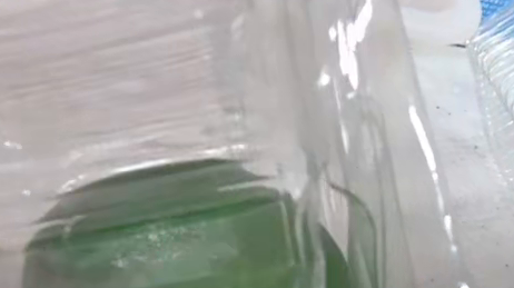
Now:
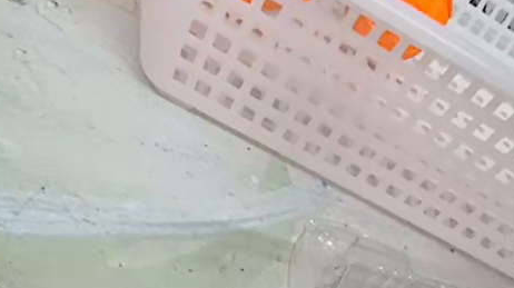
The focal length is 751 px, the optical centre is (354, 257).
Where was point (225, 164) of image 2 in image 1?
out of view
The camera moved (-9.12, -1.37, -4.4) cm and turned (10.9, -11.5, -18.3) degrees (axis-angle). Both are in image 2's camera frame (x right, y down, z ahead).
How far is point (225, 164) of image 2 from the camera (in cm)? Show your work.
In image 1: out of view, so can't triangulate
Depth by eye ≈ 32.3 cm
